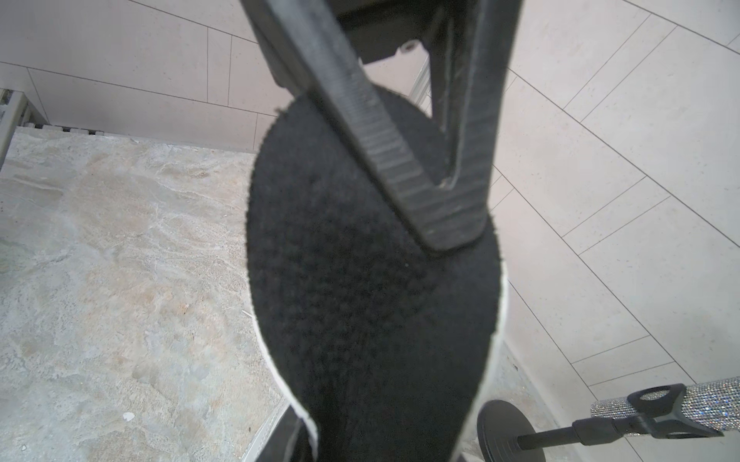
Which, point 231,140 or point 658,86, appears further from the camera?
point 231,140

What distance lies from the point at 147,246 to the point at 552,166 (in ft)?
2.200

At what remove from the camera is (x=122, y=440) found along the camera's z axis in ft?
0.796

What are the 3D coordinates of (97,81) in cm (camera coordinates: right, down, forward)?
(-45.1, -26.6, 44.9)

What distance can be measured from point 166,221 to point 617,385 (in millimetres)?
759

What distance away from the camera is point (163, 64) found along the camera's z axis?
46.9 cm

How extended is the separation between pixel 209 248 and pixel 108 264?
0.376 ft

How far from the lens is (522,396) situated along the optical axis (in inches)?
18.47

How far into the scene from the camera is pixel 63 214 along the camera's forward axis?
34.3 cm

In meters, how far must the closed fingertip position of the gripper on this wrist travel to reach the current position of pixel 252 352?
0.286

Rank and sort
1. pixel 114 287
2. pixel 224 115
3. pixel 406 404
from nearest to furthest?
pixel 406 404 < pixel 114 287 < pixel 224 115

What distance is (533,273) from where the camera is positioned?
50.8 centimetres

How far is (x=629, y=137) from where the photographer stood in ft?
1.287

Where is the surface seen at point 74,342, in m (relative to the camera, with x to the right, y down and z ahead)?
(-0.297, 0.094, 0.271)

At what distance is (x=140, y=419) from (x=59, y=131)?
0.459 metres

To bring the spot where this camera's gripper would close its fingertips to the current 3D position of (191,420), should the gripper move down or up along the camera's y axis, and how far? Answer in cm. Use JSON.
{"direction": "down", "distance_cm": 12.1}

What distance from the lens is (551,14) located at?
45.6 cm

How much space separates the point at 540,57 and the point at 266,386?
0.675 metres

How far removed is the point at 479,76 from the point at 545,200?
53.5 centimetres

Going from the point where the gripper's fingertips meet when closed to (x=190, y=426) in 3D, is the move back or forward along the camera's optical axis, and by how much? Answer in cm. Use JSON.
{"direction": "forward", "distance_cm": 17.3}

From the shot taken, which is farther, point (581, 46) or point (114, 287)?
point (581, 46)

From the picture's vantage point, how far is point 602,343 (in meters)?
0.434

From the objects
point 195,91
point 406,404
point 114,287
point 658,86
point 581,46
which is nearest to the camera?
point 406,404

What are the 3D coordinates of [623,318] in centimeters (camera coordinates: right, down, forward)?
(42.2, 10.8, 41.2)

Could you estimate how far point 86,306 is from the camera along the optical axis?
0.293 meters

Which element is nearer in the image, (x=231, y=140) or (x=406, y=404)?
(x=406, y=404)

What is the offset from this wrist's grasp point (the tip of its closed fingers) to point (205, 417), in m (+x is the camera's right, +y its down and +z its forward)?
(-0.164, 0.121, 0.182)
